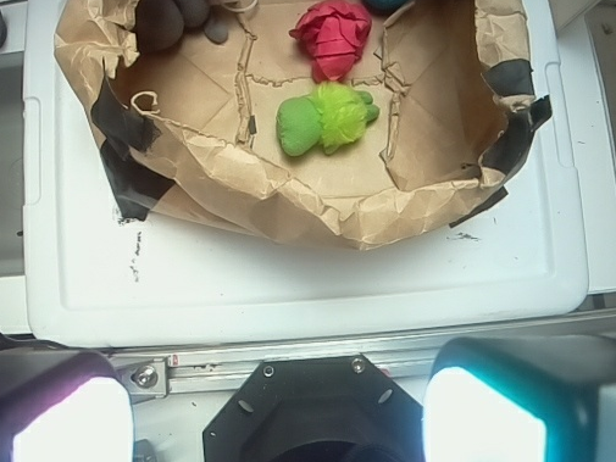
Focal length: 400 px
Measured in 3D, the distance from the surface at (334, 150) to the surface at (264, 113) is 6 cm.
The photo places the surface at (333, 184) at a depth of 29 cm.
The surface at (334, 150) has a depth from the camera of 29 cm.
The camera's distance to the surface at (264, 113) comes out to 29 cm.
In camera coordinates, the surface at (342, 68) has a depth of 28 cm.
